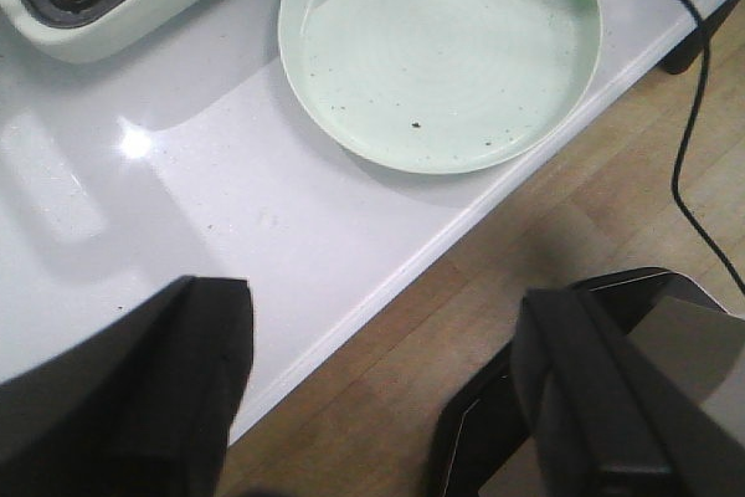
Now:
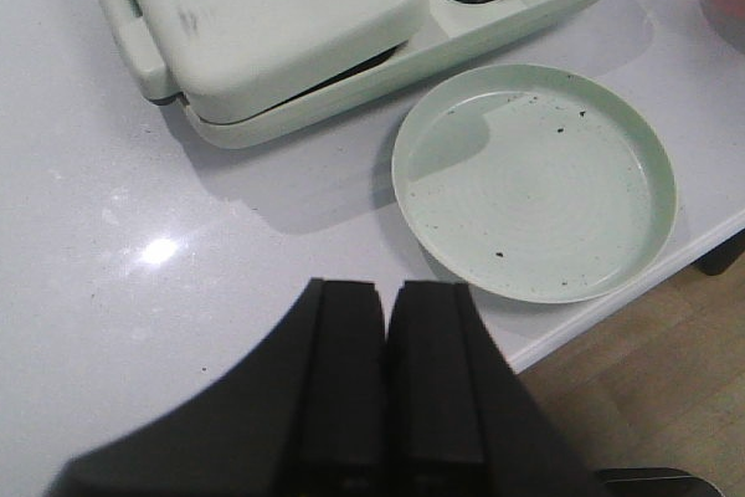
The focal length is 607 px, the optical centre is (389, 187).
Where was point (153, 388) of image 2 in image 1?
[73, 336]
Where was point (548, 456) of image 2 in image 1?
on the gripper
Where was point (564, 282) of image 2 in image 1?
[487, 142]
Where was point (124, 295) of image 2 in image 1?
[19, 246]
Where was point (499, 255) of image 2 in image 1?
[416, 126]
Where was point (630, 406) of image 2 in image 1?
[604, 217]
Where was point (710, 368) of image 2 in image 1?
[680, 166]
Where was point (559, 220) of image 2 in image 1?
[476, 73]
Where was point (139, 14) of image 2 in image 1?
out of view
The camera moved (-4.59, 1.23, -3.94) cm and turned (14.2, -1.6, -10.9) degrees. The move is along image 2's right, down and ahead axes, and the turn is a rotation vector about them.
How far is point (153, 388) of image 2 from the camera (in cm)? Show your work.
In image 1: (73, 336)
Lens distortion: small
Without the rotation = (73, 336) rotated by (-14.2, 1.6, 10.9) degrees = (30, 436)
Disparity in x = 30 − 153 = -123 px
Pixels from centre = 30 − 389 = -359 px
Depth = (focal length × move right − pixels from centre × move ahead) / disparity = (607 × (-4.59) − (-359) × (-3.94)) / (-123) = (-2786.13 − 1414.46) / (-123) = -4200.59 / (-123) = 34.2 cm
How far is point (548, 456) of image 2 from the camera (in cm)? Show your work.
In image 1: it moves with the camera, so can't triangulate
Depth by eye ≈ 7.2 cm
